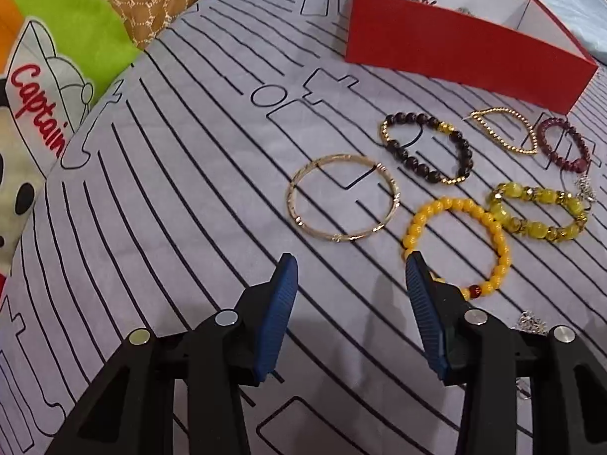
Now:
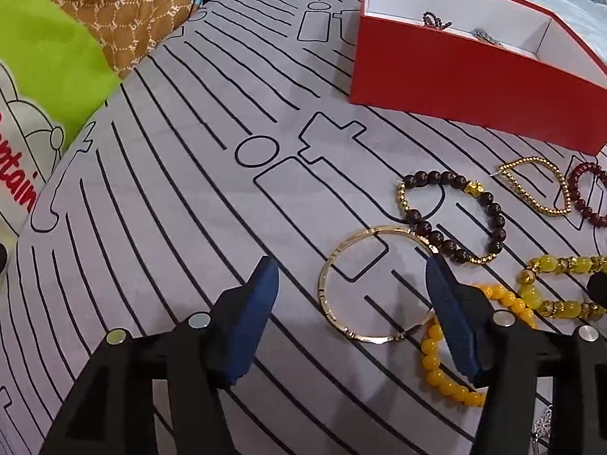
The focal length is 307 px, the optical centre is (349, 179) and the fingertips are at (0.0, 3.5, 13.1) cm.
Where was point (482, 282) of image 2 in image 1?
[454, 197]
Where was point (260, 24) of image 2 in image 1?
[267, 1]
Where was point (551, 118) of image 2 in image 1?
[519, 77]
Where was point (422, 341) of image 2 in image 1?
[403, 238]
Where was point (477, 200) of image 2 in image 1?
[449, 136]
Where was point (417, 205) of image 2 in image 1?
[398, 137]
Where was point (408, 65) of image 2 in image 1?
[393, 30]
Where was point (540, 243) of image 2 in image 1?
[507, 174]
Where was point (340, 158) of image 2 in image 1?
[337, 101]
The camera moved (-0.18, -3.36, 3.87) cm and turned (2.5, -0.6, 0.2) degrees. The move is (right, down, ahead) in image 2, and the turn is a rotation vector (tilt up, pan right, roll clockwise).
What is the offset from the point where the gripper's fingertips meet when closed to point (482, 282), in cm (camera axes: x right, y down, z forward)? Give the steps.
Same point in image 1: (454, 197)
Lens distortion: too large to triangulate
Estimated depth ≈ 13.9 cm
Right of the camera ≈ 6.8 cm
Down from the camera ≈ 5.3 cm
Offset = (right, down, depth) - fingertips = (6.8, 5.3, 13.9) - (0.0, 3.5, 13.1) = (6.8, 1.8, 0.8) cm
If I closed now, would that point be between the fingertips? no
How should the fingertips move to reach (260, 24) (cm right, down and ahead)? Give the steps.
Same point in image 1: (267, 1)
Lens distortion: too large to triangulate
Estimated depth ≈ 27.2 cm
Right of the camera ≈ -9.0 cm
Down from the camera ≈ -15.7 cm
Offset = (right, down, depth) - fingertips = (-9.0, -15.7, 27.2) - (0.0, 3.5, 13.1) = (-9.0, -19.2, 14.1) cm
If I closed now, would that point be between the fingertips? no
